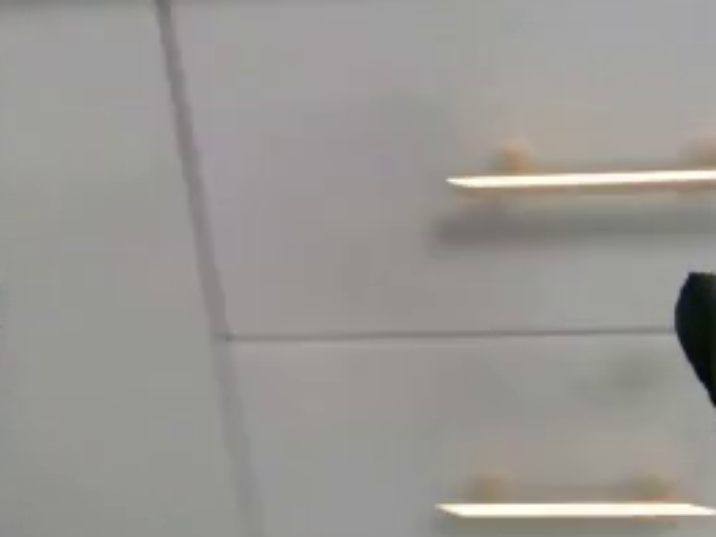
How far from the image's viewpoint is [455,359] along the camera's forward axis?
0.51 metres

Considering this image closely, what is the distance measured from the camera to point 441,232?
0.47 meters

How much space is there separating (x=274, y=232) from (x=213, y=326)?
0.233ft

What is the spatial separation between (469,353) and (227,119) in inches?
7.39

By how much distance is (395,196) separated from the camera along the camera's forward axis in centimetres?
45.3

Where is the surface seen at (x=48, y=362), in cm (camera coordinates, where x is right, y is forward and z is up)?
(-18.1, 51.4, -5.5)

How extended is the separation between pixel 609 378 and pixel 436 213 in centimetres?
14.7

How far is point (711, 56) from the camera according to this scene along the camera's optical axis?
416 millimetres

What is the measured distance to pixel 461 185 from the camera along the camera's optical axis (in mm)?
445

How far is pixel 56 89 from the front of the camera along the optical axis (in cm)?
42.1

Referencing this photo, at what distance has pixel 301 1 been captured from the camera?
1.309ft

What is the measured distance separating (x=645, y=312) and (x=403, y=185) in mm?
151

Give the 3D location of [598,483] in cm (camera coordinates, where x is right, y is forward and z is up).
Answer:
(14.6, 56.4, -13.3)

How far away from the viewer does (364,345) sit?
0.51 meters

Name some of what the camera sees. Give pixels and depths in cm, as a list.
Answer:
- top drawer handle (632,174): 44.6 cm
